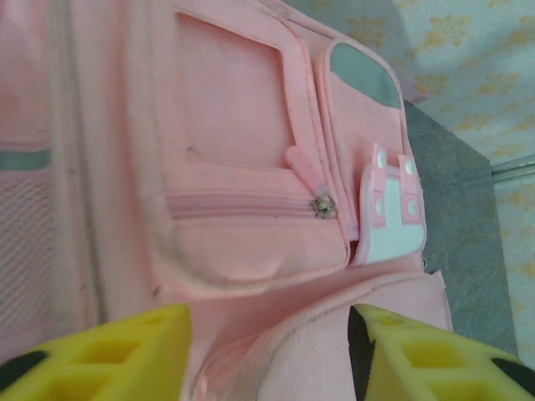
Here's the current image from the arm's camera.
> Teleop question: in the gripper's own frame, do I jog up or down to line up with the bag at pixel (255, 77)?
up
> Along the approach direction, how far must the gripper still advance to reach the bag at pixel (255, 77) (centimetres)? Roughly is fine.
13
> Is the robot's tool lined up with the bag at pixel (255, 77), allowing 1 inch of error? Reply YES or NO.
NO
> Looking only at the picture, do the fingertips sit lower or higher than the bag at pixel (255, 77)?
lower
